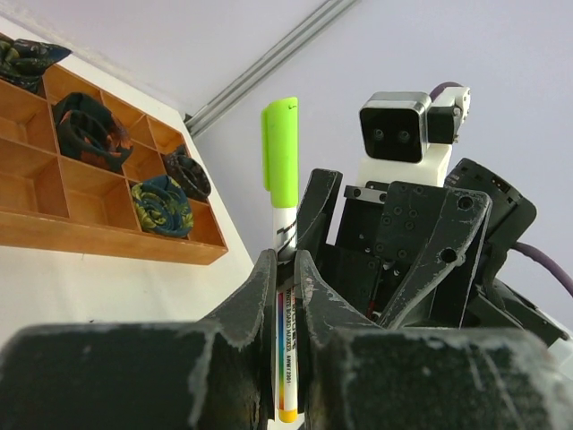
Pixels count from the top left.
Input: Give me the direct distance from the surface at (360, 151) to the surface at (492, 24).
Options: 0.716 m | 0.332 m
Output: 0.332 m
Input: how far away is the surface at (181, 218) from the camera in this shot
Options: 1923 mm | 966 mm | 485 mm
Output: 485 mm
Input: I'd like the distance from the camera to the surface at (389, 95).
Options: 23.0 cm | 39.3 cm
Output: 23.0 cm
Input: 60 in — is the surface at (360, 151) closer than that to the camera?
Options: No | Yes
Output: Yes
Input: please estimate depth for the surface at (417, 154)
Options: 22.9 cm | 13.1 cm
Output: 22.9 cm
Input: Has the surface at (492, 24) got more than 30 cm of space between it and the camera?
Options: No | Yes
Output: Yes
